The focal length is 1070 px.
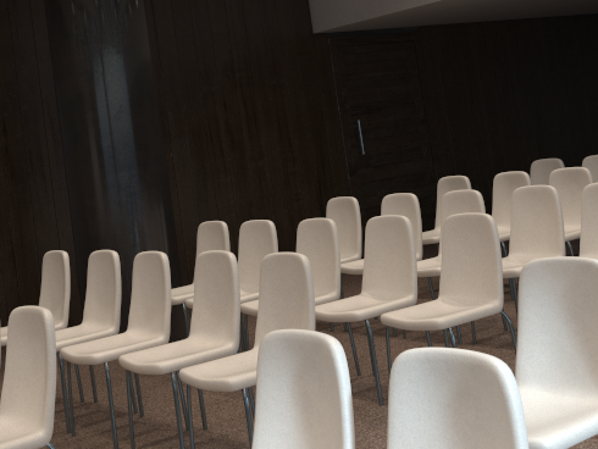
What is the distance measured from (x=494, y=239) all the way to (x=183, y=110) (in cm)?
545

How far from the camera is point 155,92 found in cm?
827

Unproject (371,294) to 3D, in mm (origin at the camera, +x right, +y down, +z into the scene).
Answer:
(402, 379, 6178)

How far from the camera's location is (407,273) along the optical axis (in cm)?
599

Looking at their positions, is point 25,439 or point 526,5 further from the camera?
point 526,5

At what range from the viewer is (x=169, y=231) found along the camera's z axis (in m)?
8.26

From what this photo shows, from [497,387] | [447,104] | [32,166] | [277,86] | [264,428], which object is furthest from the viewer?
[447,104]

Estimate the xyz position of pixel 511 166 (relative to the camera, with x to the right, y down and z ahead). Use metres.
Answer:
(2.57, -0.72, 13.18)

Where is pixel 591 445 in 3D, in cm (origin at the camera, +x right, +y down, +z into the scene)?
(118, 88, 466)

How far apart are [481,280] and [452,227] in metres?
0.31

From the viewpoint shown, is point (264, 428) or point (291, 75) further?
point (291, 75)

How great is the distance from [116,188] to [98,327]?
1867 mm

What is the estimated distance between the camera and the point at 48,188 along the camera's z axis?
947cm

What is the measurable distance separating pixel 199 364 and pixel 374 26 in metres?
7.30

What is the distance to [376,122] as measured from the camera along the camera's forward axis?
1190cm

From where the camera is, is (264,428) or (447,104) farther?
(447,104)

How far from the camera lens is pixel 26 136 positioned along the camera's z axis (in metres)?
9.34

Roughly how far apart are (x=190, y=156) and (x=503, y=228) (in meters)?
3.26

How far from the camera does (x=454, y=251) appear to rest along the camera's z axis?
571cm

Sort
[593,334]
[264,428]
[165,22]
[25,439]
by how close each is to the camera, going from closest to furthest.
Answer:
[264,428], [593,334], [25,439], [165,22]

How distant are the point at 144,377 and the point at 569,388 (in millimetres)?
3965

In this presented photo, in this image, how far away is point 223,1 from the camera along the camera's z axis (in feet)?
35.0

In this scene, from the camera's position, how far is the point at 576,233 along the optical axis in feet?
25.4
